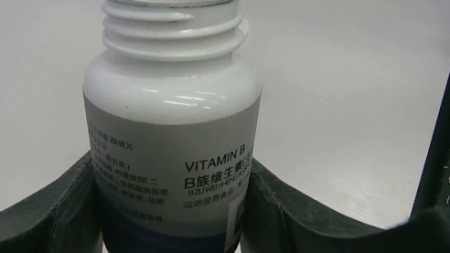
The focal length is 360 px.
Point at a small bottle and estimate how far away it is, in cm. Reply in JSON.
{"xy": [172, 97], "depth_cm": 8.2}
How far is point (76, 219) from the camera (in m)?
0.096
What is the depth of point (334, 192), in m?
0.369
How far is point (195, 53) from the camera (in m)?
0.081
